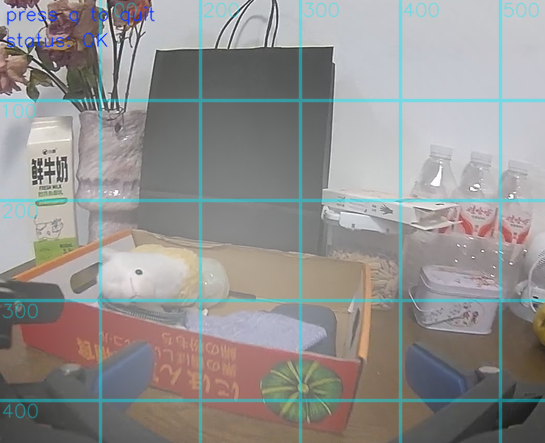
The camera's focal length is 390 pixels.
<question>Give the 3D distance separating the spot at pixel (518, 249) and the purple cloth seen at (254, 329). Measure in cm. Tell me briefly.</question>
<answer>About 39.0 cm.</answer>
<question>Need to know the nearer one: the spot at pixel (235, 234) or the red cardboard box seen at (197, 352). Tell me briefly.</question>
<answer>Looks like the red cardboard box seen at (197, 352).</answer>
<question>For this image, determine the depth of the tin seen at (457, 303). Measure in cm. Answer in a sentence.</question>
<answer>The depth is 42.3 cm.</answer>
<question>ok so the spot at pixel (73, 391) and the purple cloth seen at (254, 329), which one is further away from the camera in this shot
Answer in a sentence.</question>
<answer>The purple cloth seen at (254, 329), it's more distant.</answer>
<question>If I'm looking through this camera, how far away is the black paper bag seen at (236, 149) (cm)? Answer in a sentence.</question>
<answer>Its depth is about 47.8 cm.</answer>
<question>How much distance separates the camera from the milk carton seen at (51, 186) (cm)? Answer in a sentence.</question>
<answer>That's 50.5 cm.</answer>
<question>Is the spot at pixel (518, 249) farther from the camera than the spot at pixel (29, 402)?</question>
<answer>yes</answer>
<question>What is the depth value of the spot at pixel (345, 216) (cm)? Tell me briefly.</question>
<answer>Looks like 45.8 cm.</answer>
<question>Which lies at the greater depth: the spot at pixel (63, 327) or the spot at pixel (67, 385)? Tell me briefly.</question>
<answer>Farther: the spot at pixel (63, 327)</answer>
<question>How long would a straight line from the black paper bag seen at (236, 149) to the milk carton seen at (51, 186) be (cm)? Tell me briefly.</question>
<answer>Roughly 28.5 cm in a straight line.</answer>
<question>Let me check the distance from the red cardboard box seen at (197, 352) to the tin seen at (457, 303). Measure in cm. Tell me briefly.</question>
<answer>Roughly 32.1 cm.</answer>
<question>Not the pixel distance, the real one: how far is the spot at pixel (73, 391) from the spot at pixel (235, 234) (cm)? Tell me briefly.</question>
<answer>42.3 cm</answer>
